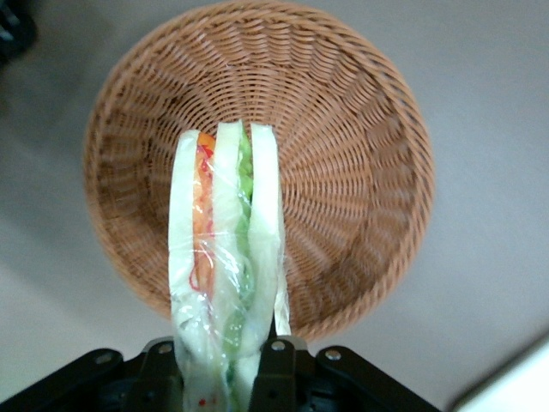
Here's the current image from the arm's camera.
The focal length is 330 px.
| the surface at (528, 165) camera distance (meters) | 0.314 |
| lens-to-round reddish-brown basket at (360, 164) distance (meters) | 0.315 |
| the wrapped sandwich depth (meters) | 0.119 |
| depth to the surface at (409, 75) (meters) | 0.301 |
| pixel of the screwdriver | not in this picture |
